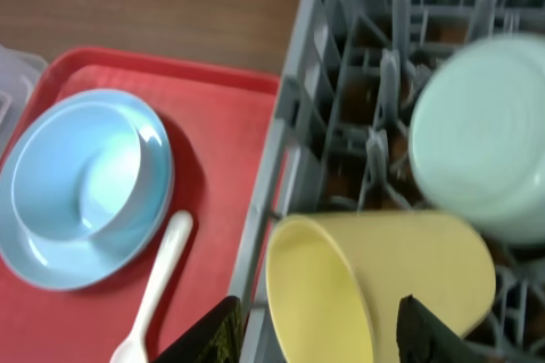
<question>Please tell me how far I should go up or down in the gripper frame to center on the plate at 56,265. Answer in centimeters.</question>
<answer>down 13.5 centimeters</answer>
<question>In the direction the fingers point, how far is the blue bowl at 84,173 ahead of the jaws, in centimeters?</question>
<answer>about 24.3 centimeters</answer>
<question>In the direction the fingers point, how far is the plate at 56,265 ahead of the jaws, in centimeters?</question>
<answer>about 19.0 centimeters</answer>
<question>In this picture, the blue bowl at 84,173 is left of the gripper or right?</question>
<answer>left</answer>
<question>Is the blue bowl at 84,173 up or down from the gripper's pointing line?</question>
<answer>down</answer>
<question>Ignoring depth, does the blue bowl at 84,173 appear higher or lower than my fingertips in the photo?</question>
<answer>higher</answer>
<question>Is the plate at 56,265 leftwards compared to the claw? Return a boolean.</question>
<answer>true</answer>
